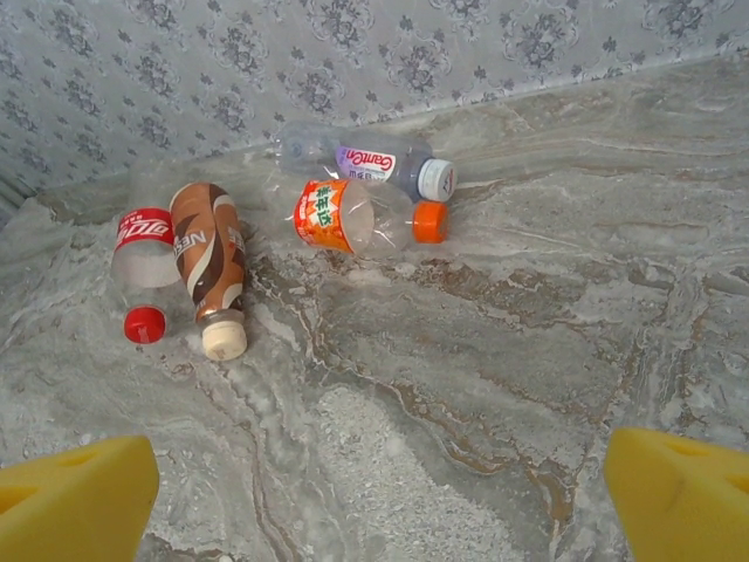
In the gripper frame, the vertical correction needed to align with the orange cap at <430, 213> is 0.9 inches down.
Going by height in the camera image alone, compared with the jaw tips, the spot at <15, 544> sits lower.
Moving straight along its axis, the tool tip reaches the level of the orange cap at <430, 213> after 9.7 inches.
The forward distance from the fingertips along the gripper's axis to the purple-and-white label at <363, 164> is 12.0 inches.
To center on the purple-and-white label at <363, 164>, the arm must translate left.
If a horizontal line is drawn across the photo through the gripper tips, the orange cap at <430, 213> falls above it.
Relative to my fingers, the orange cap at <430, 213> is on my right.
